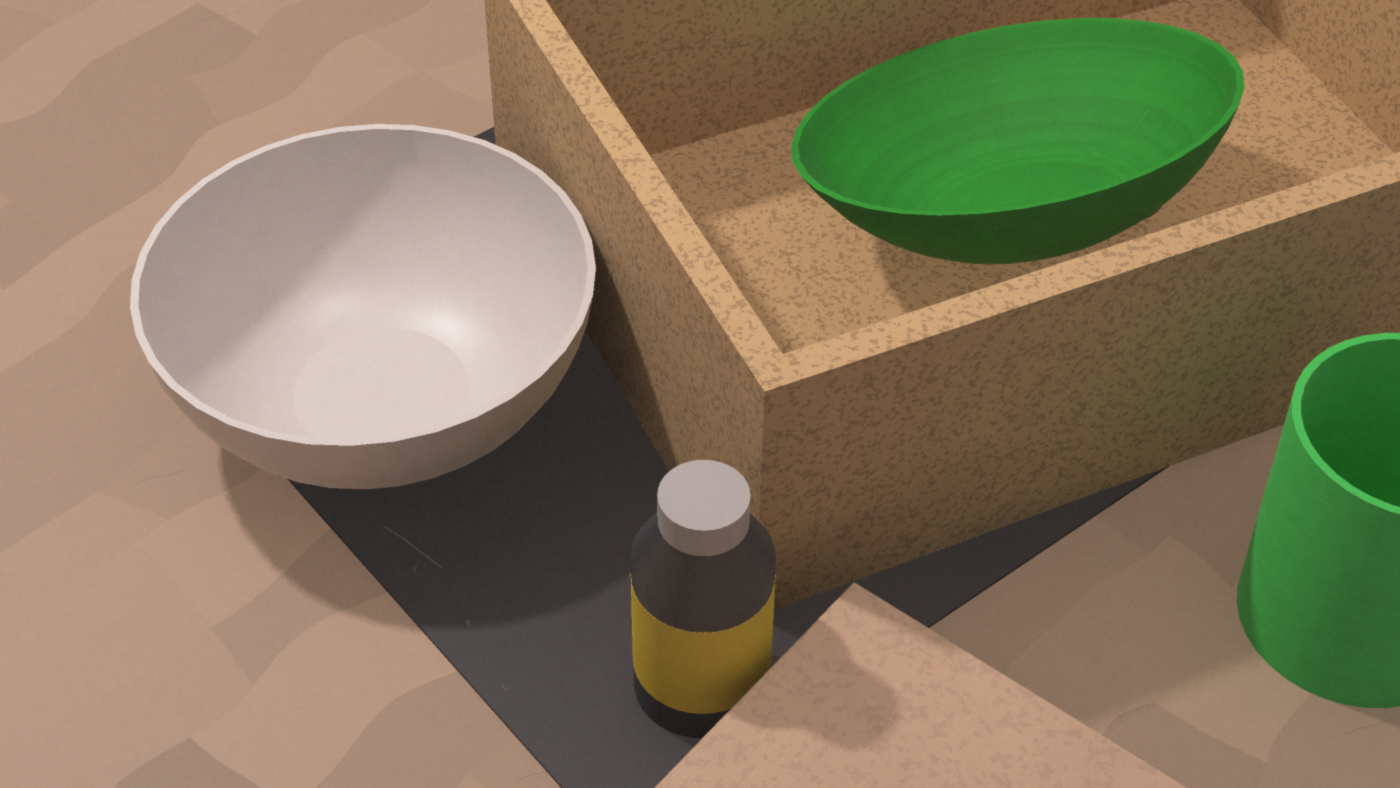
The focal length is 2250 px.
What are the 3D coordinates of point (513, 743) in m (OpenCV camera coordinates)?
(-0.065, 0.122, 0.786)

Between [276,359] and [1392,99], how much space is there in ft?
1.619

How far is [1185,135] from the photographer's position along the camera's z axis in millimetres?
914

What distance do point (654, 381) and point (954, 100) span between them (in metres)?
0.216

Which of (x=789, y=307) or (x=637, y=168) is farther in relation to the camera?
(x=789, y=307)

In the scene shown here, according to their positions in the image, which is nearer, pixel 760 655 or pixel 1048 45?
pixel 760 655

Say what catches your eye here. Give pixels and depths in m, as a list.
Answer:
- bowl (365, 302): 0.922 m

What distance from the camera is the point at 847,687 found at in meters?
0.760

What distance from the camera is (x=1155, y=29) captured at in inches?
37.14

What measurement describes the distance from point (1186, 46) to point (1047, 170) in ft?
0.248

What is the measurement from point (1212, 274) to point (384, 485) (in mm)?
307

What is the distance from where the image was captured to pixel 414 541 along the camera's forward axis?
2.774 feet

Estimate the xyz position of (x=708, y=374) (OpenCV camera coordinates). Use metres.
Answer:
(0.003, -0.007, 0.785)

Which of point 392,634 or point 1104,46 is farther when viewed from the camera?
point 1104,46

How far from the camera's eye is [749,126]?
1.006 metres

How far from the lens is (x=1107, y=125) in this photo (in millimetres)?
952

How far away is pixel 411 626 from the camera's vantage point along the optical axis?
32.29 inches

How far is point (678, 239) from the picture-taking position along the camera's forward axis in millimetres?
784
